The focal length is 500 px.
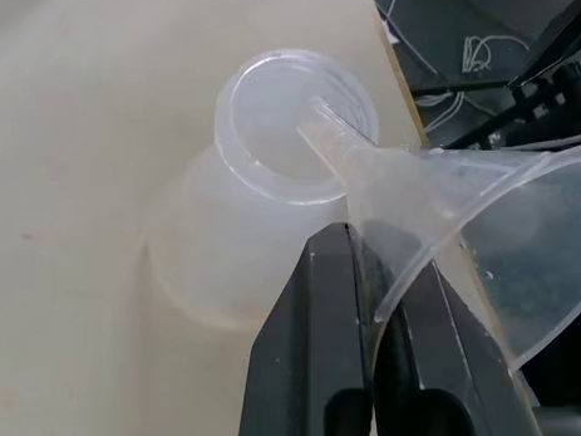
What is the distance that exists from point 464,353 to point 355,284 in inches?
0.67

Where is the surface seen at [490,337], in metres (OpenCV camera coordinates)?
(0.027, 0.016, 0.066)

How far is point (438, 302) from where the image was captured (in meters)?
0.068

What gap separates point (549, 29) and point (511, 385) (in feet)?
0.771

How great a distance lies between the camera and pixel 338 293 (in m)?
0.069

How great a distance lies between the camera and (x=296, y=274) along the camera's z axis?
0.074m

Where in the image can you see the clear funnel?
[486,218]

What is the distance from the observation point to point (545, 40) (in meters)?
0.236

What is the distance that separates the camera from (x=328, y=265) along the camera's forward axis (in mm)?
74

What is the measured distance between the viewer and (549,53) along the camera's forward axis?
23.0 cm

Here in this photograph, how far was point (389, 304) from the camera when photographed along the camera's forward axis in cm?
7.0

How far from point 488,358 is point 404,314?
0.039 ft

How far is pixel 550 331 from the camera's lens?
0.109m

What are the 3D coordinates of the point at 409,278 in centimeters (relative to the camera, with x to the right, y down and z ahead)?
(1.7, 0.8, 6.9)
